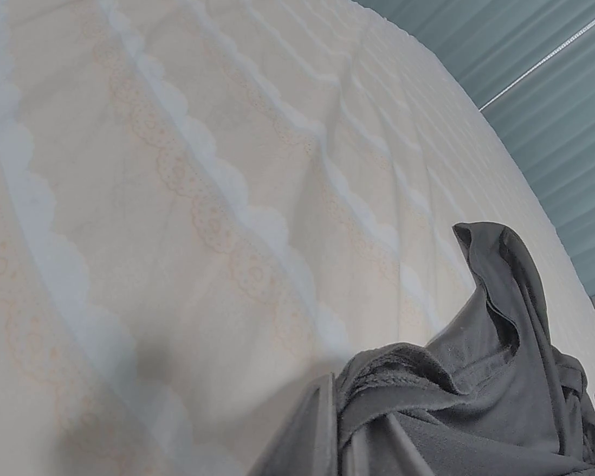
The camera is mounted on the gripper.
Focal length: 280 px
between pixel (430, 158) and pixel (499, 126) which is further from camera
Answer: pixel (499, 126)
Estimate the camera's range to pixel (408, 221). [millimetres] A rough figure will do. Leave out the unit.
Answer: 196
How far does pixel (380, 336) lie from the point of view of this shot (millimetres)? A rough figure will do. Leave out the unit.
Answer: 136
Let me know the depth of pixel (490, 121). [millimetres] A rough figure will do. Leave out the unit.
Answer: 1199
